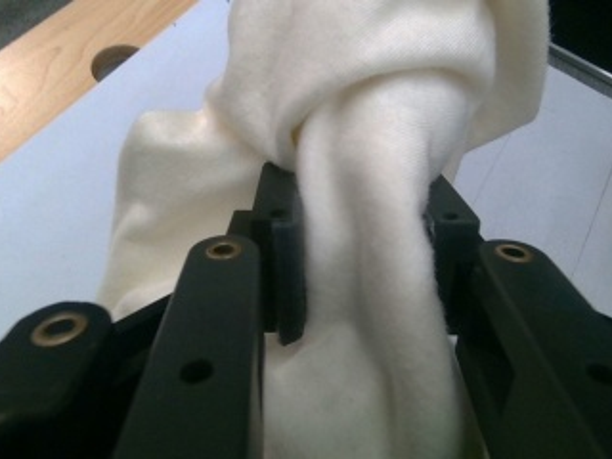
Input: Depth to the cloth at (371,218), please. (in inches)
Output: 3.4 in
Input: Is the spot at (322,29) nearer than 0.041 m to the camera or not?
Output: Nope
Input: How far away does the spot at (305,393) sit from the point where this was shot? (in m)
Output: 0.090 m
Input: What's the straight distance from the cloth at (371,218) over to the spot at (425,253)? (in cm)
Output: 1.3 cm
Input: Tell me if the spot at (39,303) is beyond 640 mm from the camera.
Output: Nope
